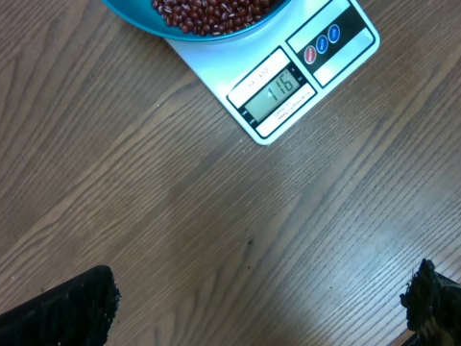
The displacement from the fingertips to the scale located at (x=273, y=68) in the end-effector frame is 0.4 centimetres to the right, 3.3 centimetres up and 22.5 centimetres forward.
